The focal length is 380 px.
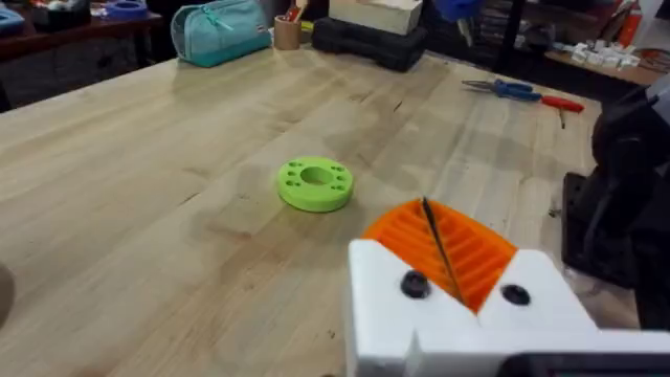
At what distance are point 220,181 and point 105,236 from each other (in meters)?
0.132

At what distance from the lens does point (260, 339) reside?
0.976 ft

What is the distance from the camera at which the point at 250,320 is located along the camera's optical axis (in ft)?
1.016

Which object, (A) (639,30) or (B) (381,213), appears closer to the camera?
(B) (381,213)

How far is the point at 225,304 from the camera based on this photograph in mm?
319

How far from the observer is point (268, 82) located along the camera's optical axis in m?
0.696

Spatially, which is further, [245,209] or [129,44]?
[129,44]

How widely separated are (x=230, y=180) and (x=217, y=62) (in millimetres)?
371

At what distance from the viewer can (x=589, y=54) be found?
1.519m

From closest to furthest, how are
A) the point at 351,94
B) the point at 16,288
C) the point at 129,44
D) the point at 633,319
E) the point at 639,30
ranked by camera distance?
the point at 16,288 < the point at 633,319 < the point at 351,94 < the point at 639,30 < the point at 129,44

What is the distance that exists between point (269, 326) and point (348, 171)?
209 millimetres

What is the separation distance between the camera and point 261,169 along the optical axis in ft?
1.570

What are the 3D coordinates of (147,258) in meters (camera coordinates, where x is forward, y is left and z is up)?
(0.347, 0.168, -0.060)

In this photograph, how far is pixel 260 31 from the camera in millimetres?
786

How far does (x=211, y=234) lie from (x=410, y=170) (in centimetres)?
27.5

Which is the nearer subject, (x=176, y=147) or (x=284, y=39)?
(x=176, y=147)

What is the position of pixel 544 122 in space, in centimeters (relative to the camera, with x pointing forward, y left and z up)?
(70.3, -39.3, 13.0)

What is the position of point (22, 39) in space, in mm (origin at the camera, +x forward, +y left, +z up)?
(1038, 842, 417)

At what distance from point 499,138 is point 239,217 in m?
0.449

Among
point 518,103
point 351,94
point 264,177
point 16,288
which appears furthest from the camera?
point 518,103

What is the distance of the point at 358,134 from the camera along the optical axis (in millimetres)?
578

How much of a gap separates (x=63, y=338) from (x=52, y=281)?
0.061 meters

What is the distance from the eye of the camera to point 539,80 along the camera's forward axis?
5.219 ft
